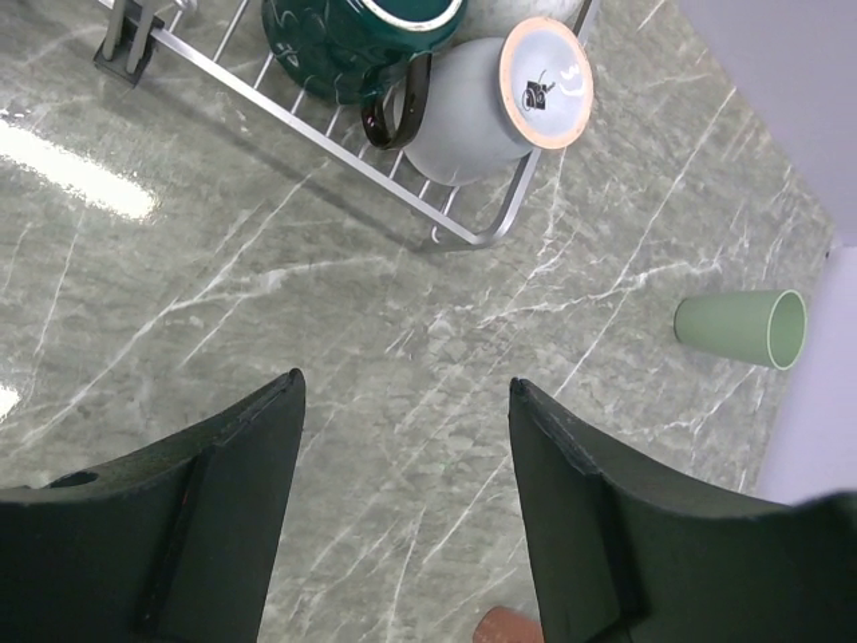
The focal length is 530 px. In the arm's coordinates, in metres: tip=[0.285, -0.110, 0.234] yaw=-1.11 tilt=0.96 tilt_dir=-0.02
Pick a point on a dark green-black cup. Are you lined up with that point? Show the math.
Dark green-black cup: pixel (346, 50)
Spot straight below the gripper: (226, 330)
Error right in the picture ≈ 0.031 m
Error up in the picture ≈ 0.141 m
Picture right, in the arm's axes = (cos(yaw), sin(yaw)) = (cos(-1.11), sin(-1.11)) = (0.445, -0.896)
Picture up, in the arm's axes = (-sin(yaw), cos(yaw)) = (0.896, 0.445)
Move = error right × picture right + error up × picture up = 0.031 × (0.445, -0.896) + 0.141 × (0.896, 0.445) = (0.140, 0.035) m
New position = tip + move = (0.285, -0.110) + (0.140, 0.035) = (0.425, -0.075) m
Length of the move = √(0.140² + 0.035²) = 0.144 m
Lined up (within 0.02 m)? 0.144 ≥ 0.02, so no
